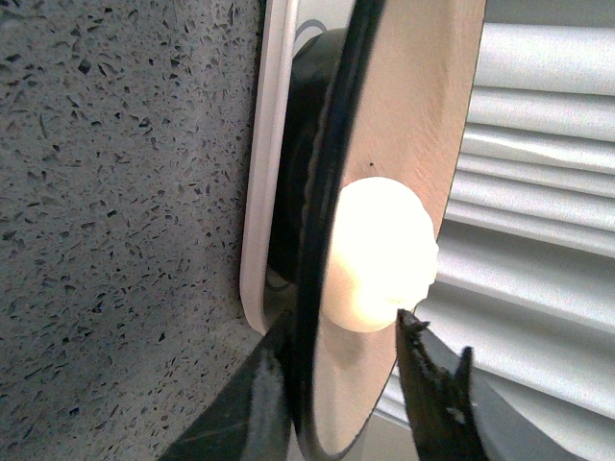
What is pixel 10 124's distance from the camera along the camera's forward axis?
0.066m

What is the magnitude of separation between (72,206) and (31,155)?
0.013 m

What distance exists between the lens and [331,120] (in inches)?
2.38

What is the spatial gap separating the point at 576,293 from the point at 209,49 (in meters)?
0.447

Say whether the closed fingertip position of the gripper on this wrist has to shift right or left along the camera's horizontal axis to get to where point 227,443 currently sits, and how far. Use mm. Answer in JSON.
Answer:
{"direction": "left", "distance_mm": 20}

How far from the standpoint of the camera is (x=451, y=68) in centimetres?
19.6

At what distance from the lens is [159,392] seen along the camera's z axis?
0.121 meters

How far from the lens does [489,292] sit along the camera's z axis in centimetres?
43.9

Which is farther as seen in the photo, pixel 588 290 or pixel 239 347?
pixel 588 290

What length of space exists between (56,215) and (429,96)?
177 millimetres

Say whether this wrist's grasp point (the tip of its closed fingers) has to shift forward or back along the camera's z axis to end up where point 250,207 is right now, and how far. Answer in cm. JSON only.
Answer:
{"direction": "forward", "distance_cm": 2.7}

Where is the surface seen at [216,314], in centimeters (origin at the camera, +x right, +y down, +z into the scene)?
(-3.3, 2.9, 13.9)

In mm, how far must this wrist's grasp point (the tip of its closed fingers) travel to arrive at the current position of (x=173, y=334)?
55

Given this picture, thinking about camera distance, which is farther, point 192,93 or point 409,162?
point 409,162

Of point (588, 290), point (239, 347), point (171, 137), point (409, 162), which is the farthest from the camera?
point (588, 290)

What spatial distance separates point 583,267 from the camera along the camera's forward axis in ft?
1.332

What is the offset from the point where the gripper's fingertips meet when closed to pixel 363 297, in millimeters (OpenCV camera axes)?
(10, -2, 24)

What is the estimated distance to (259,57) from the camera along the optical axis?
12.3cm

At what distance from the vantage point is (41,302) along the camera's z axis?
7.9cm

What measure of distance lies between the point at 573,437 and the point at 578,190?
0.299m

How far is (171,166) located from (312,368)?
6.4 centimetres

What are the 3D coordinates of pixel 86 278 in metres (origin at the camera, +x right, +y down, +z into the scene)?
(-0.051, 0.010, 0.087)

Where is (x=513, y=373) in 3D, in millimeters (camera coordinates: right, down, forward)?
(245, 164, 452)

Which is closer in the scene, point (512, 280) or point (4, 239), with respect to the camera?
point (4, 239)

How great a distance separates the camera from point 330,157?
61mm

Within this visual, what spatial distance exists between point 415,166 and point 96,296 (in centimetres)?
17.5

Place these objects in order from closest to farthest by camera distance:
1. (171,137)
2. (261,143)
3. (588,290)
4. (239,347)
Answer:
(171,137) → (261,143) → (239,347) → (588,290)
